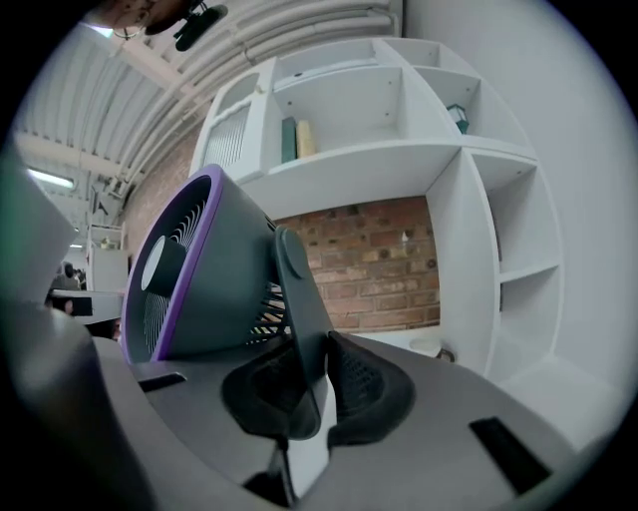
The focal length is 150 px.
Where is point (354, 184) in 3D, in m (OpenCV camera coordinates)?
(0.091, -0.191, 0.364)

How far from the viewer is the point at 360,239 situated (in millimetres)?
551

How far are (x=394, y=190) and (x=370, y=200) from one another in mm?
86

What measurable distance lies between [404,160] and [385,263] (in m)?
0.356

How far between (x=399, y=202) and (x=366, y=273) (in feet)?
0.998

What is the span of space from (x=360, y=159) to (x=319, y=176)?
9.9 cm

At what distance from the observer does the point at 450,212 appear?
0.980 feet

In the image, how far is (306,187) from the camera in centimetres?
36.2

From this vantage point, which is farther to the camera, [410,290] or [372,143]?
[410,290]

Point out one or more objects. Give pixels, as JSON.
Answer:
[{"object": "fan", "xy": [198, 275]}]

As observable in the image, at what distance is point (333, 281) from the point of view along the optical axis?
0.571 m

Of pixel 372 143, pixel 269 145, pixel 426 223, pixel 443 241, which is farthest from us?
pixel 426 223

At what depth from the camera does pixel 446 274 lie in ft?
1.145

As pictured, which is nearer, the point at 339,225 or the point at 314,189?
the point at 314,189

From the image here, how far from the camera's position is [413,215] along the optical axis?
0.504 metres

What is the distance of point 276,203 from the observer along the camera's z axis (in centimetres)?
43.2

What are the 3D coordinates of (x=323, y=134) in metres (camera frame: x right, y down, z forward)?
(0.015, -0.496, 0.507)

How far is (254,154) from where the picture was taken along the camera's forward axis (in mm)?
280
